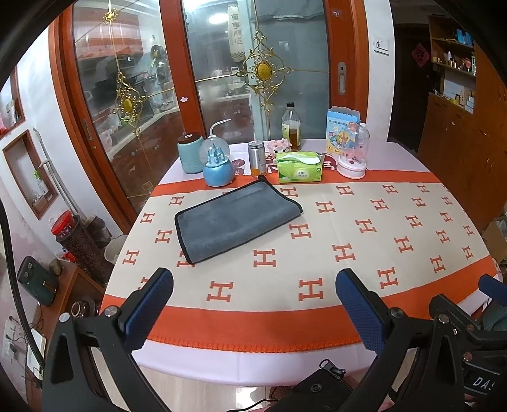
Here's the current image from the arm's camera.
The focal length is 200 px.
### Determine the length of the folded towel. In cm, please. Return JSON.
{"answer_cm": 29.5}

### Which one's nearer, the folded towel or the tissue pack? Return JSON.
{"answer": "folded towel"}

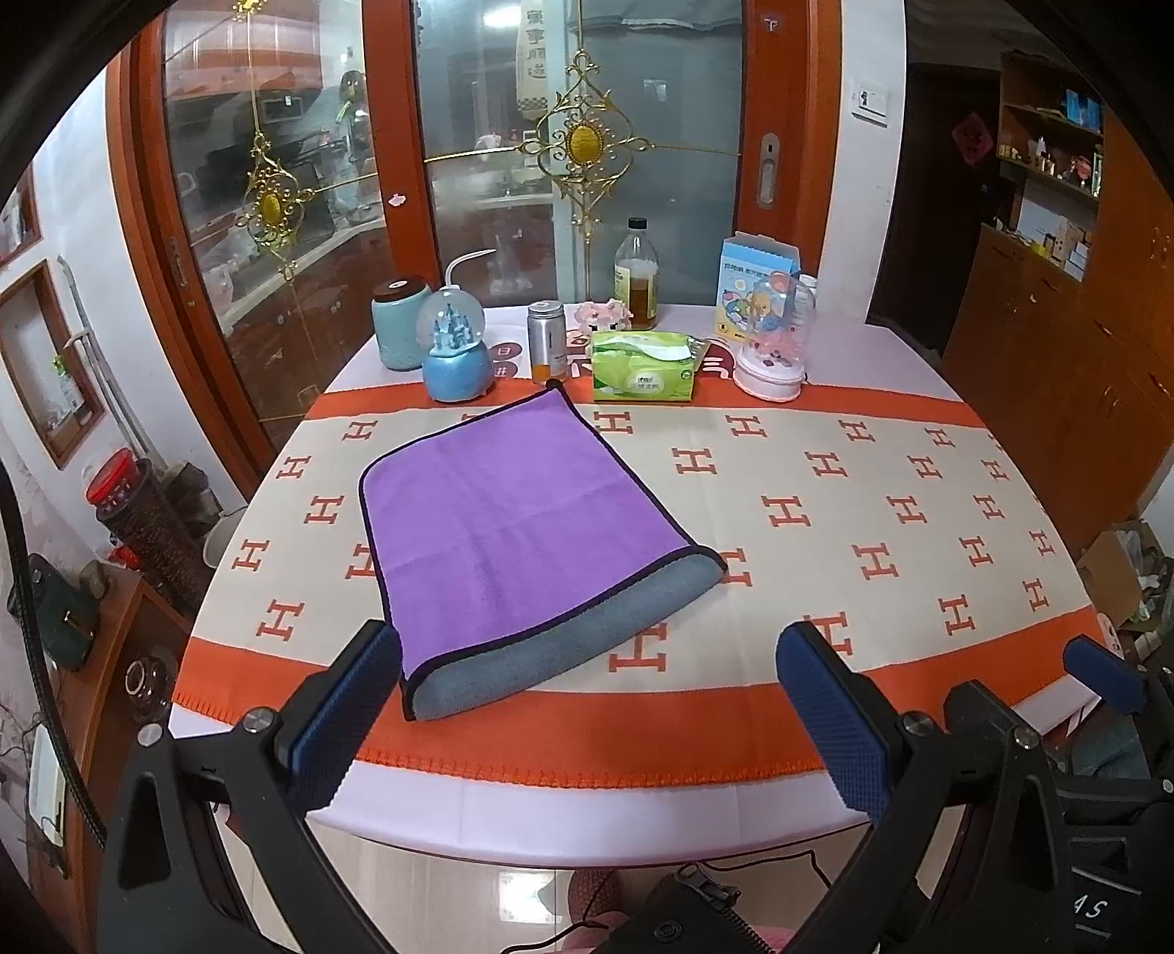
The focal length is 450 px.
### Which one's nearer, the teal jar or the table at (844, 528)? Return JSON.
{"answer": "table"}

